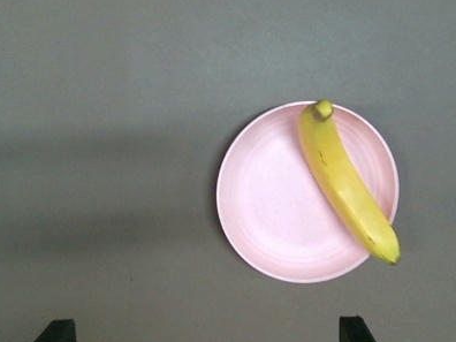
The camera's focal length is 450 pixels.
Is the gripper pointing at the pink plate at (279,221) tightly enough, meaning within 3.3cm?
No.
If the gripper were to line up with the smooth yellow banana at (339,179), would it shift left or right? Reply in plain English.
I'd say right.
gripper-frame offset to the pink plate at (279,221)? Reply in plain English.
Move 6.0cm to the right, 4.3cm down and 32.7cm forward.
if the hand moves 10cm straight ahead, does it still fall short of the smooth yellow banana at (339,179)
Yes.
